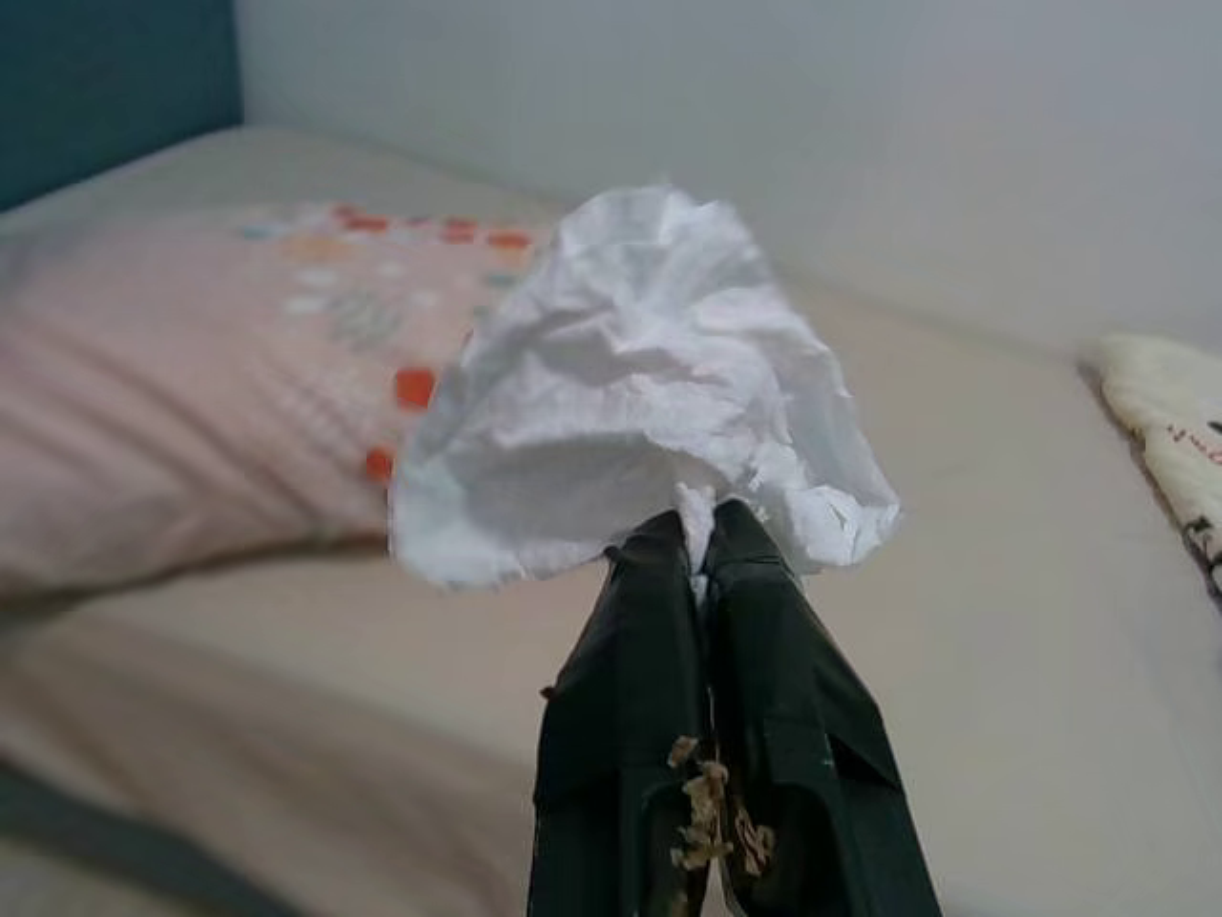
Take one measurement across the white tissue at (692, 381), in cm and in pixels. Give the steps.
Real span ~ 6.7 cm
Edges: (435, 392), (841, 375)
Span in the image = sqrt((841 - 435)**2 + (392 - 375)**2) = 406 px
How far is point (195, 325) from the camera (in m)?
0.493
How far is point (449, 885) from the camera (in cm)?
50.4
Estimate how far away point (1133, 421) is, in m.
0.926
